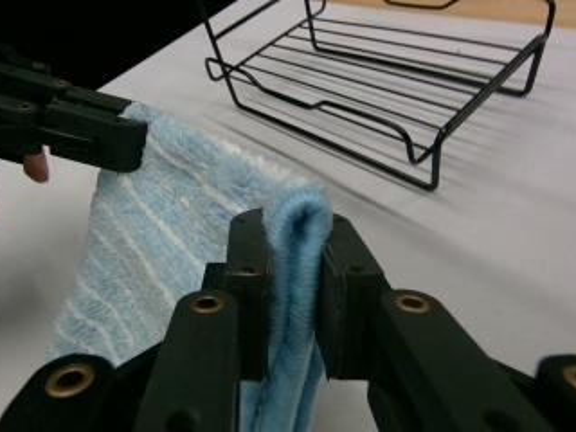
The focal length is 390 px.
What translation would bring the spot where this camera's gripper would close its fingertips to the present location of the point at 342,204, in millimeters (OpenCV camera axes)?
(35, -14, 138)

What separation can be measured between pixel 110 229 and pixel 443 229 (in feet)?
0.568

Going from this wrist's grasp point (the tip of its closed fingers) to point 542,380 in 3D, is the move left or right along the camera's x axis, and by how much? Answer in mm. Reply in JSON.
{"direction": "right", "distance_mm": 36}

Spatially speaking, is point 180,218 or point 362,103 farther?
point 362,103

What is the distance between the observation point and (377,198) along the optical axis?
0.814 ft

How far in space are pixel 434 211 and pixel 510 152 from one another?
6.5cm

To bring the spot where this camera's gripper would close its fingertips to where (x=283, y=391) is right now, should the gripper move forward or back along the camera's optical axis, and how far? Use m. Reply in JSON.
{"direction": "back", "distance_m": 0.028}

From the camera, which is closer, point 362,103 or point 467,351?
point 467,351

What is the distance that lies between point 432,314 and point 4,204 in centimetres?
39.8

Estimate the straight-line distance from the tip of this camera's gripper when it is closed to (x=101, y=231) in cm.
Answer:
10.3

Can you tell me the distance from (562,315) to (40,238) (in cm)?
33.9

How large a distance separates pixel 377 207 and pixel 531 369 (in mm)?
111

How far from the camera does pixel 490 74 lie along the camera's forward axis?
30.3 centimetres

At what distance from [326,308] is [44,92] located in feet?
0.540

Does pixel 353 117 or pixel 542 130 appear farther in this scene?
pixel 353 117

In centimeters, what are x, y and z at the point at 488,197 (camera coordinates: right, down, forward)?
(11.3, -1.1, 23.1)

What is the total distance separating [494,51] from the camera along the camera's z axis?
12.71 inches

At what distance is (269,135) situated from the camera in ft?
1.041

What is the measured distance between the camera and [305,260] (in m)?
0.086

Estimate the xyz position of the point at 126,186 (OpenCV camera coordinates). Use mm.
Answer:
(-71, -13, 166)

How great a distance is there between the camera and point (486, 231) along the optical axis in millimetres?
217

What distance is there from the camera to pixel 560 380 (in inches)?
2.17

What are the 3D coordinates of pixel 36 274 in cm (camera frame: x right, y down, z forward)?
(-18.4, 4.3, 27.0)

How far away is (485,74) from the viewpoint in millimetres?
304

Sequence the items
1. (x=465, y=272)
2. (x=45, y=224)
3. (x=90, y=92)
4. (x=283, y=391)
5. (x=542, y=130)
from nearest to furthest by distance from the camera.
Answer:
(x=283, y=391) < (x=90, y=92) < (x=465, y=272) < (x=542, y=130) < (x=45, y=224)

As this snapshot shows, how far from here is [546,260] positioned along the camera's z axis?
20.0cm

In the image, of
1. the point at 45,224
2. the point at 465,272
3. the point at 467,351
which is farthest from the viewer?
the point at 45,224
